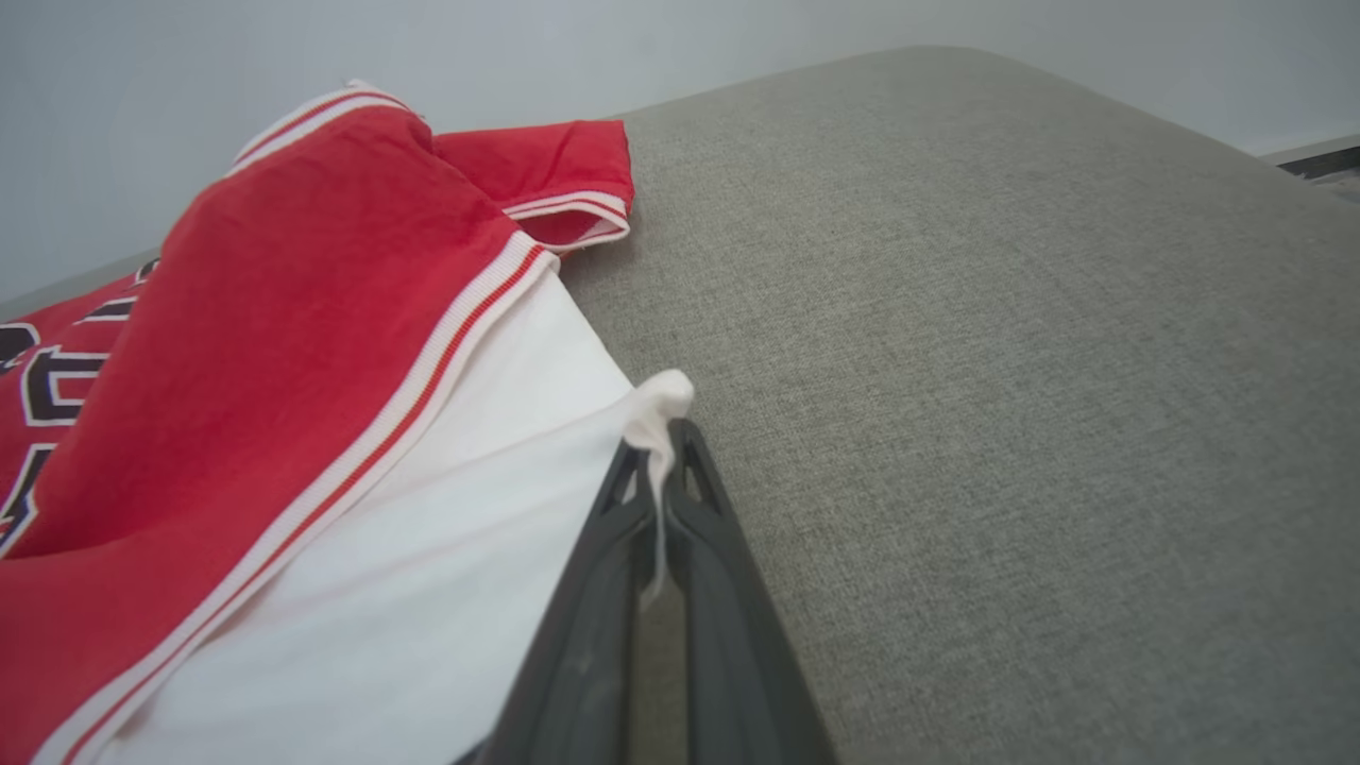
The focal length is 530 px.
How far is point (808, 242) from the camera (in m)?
0.18
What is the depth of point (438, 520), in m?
0.12
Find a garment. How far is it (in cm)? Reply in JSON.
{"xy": [356, 253], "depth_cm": 14.1}
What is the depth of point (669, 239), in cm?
19.6
